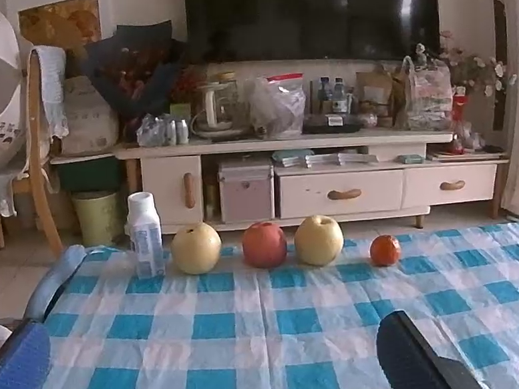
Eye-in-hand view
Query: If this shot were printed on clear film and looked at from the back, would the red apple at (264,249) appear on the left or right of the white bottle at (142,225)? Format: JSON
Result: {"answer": "left"}
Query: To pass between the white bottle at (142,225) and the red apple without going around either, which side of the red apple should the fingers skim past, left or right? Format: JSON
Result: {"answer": "left"}
